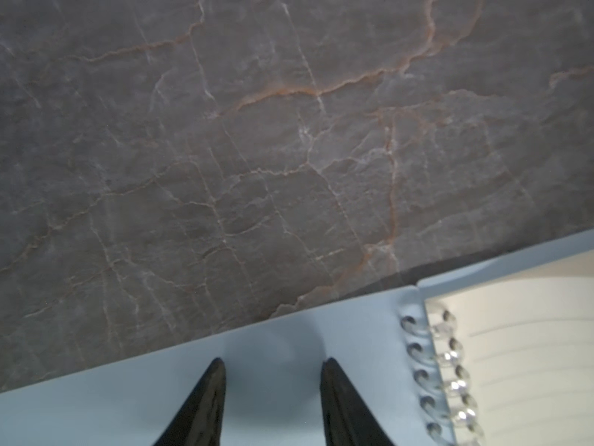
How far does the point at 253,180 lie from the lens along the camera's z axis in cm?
9.7

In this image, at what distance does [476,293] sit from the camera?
0.103 meters

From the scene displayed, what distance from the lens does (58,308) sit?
0.293 ft

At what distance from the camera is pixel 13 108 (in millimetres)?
89

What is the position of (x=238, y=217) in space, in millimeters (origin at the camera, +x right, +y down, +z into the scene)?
(-23, -2, 96)

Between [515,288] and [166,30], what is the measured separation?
16.6 cm

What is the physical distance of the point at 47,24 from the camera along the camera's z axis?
0.297 ft

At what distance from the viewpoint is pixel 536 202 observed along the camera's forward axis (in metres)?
0.106

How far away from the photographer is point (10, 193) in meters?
0.088

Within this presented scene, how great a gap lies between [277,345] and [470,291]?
0.253 feet

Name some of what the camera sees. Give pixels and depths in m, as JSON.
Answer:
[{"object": "spiral", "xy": [433, 370], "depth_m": 0.101}]

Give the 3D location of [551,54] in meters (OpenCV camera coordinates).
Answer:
(0.099, -0.062, 0.107)

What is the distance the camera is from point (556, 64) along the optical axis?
10.8cm

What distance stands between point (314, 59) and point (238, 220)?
0.218 ft

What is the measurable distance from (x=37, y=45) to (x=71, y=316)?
0.332 ft
